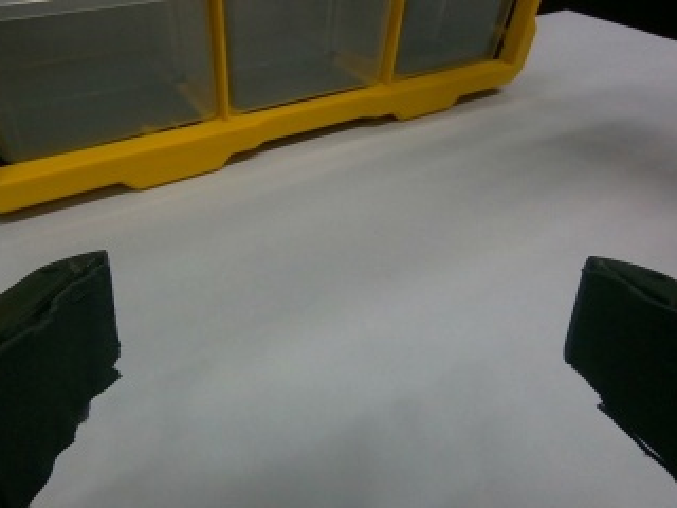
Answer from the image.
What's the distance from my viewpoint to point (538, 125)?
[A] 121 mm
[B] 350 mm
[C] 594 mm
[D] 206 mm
[B]
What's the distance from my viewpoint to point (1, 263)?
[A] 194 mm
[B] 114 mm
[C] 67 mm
[A]
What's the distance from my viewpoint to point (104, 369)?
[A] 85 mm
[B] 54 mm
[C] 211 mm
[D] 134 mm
[A]
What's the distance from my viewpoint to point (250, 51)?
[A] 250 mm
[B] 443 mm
[A]
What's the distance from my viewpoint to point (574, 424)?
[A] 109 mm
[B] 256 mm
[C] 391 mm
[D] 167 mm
[D]
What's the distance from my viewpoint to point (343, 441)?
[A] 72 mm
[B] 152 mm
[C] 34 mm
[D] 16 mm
[B]
